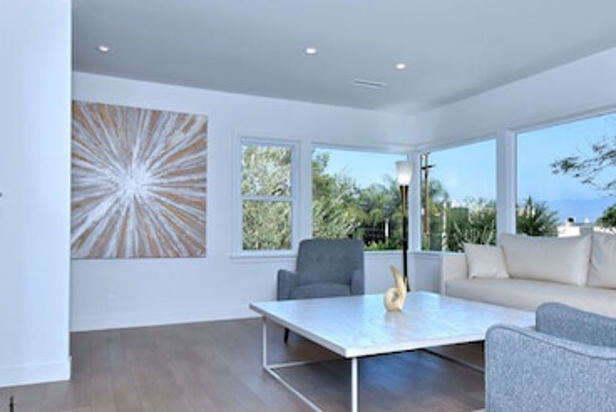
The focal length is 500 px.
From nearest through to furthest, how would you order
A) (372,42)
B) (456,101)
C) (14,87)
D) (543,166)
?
(14,87) < (372,42) < (543,166) < (456,101)

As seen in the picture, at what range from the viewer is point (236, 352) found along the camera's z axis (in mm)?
3897

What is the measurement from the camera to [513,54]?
13.7 feet

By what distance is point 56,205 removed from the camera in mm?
3385

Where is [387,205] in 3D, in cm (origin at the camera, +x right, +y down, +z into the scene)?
(106, 0, 655)

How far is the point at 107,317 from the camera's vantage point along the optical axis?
196 inches

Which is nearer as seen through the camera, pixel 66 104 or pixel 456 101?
pixel 66 104

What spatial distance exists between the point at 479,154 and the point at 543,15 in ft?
7.74

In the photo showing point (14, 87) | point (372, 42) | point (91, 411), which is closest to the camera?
point (91, 411)

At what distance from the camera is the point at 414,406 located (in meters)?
2.68

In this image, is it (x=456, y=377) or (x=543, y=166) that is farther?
(x=543, y=166)

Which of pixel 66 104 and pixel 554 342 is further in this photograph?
pixel 66 104

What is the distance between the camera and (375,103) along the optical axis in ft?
19.6

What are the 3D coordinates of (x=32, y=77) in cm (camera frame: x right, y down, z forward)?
(-171, -79, 335)

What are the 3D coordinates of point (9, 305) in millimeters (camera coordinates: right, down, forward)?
(-1822, 619, 3237)

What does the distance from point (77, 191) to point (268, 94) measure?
2170 millimetres

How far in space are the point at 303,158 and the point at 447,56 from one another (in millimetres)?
2185

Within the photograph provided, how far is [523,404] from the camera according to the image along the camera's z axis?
1746 millimetres

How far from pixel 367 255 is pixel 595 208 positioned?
279 centimetres

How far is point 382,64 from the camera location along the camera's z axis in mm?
4556

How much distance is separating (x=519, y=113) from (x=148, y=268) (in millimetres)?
4014

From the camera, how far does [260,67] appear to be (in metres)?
4.70

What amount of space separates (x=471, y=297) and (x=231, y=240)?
8.60ft
